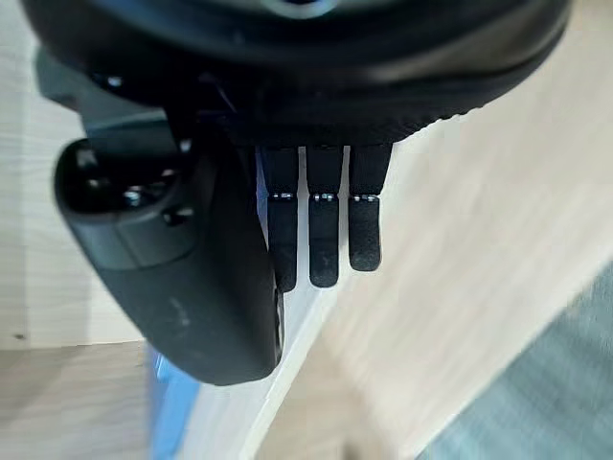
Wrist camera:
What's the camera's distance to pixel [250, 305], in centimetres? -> 6.8 centimetres
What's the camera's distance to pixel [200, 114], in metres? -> 0.055 metres
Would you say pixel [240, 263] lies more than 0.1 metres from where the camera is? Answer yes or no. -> No
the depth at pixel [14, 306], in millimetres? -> 406 millimetres
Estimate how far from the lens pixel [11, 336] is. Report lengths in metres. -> 0.428 metres
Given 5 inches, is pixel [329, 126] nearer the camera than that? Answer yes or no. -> Yes
